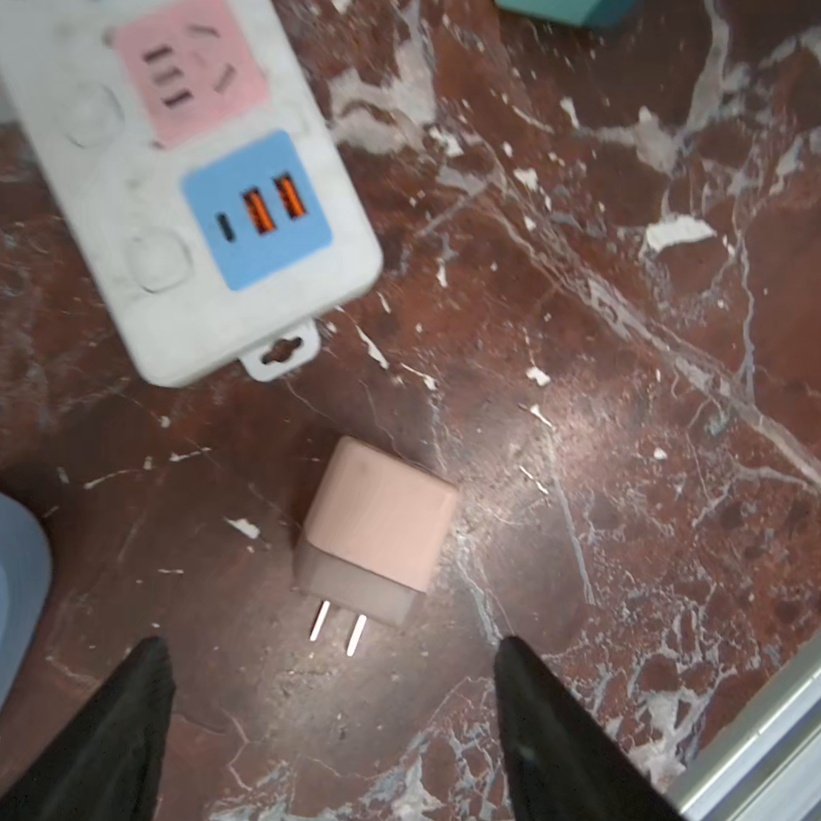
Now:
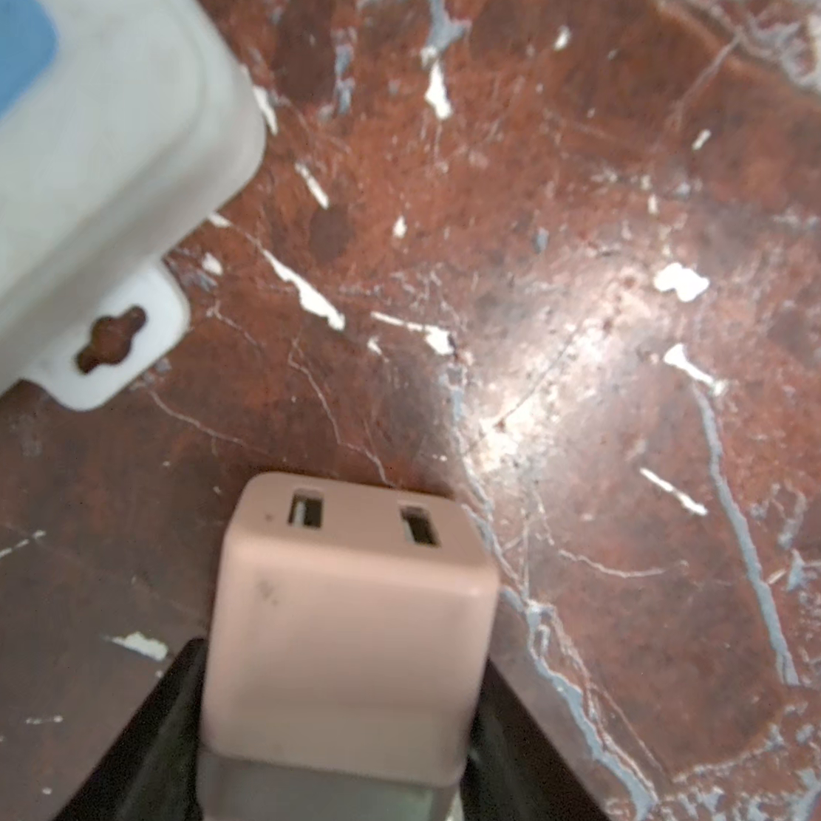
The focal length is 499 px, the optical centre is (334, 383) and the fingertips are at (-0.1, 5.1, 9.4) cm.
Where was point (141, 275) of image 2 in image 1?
[306, 324]
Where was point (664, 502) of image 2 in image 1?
[530, 485]
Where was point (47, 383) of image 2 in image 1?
[247, 364]
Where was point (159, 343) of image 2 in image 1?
[304, 357]
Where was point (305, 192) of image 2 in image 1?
[379, 304]
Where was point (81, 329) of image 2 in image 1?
[270, 343]
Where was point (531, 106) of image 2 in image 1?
[479, 289]
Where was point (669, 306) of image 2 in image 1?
[533, 386]
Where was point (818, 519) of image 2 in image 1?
[600, 506]
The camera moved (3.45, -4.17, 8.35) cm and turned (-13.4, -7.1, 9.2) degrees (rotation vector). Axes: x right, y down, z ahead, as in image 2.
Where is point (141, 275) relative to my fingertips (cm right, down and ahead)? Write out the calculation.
In image 1: (306, 324)
Lens distortion: small
With the camera's turn undone = (306, 324) rotated by (13.4, 7.1, -9.2) degrees = (349, 201)
Parallax in x = 349 - 141 = 208 px
Pixels from centre = 349 - 334 = 15 px
Depth = (focal length * move right - pixels from centre * move ahead) / parallax = (499 * 3.45 - 15 * 8.35) / 208 = (1721.55 - 125.25) / 208 = 1596.3 / 208 = 7.7 cm
Right of the camera = (x - centre x) * depth / focal length = (141 - 334) * 7.7 / 499 = -3.0 cm
Down from the camera = (y - centre y) * depth / focal length = (275 - 383) * 7.7 / 499 = -1.7 cm
From the fingertips = (right, down, depth) - fingertips = (-3.0, -1.7, 7.7) - (-0.1, 5.1, 9.4) = (-2.9, -6.8, -1.7) cm
Would closing now pinch that exact spot? no
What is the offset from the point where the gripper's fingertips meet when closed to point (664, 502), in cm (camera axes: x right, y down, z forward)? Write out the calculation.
In image 1: (530, 485)
Lens distortion: small
With the camera's turn undone = (530, 485) rotated by (13.4, 7.1, -9.2) degrees = (607, 331)
Parallax in y = 331 - 502 = -171 px
Pixels from centre = 331 - 383 = -52 px
Depth = (focal length * move down - pixels from centre * move ahead) / parallax = (499 * (-4.17) - (-52) * 8.35) / (-171) = (-2080.83 - (-434.2)) / (-171) = -1646.63 / (-171) = 9.6 cm
Right of the camera = (x - centre x) * depth / focal length = (664 - 334) * 9.6 / 499 = 6.3 cm
Down from the camera = (y - centre y) * depth / focal length = (502 - 383) * 9.6 / 499 = 2.3 cm
From the fingertips = (right, down, depth) - fingertips = (6.3, 2.3, 9.6) - (-0.1, 5.1, 9.4) = (6.4, -2.8, 0.2) cm
Would closing now pinch that exact spot? no
